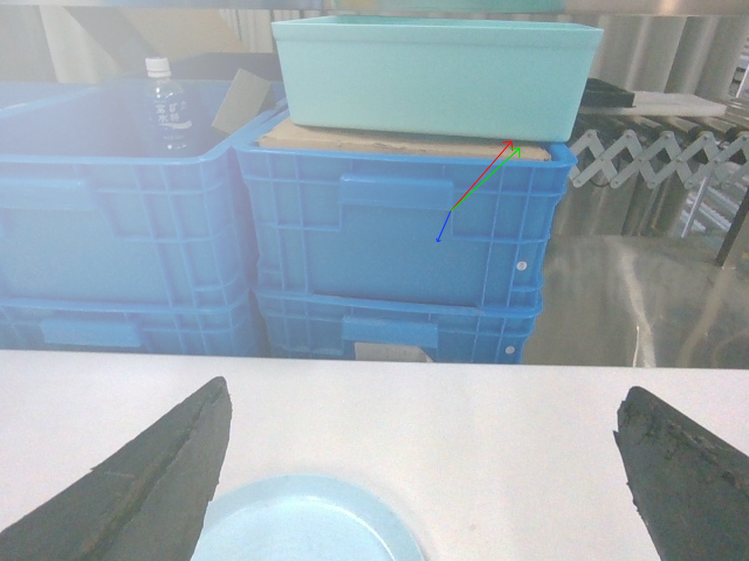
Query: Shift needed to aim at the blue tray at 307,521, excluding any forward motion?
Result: Move 6.5 cm left and 24.1 cm down.
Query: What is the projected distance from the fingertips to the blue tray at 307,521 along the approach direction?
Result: Something like 13.1 cm.
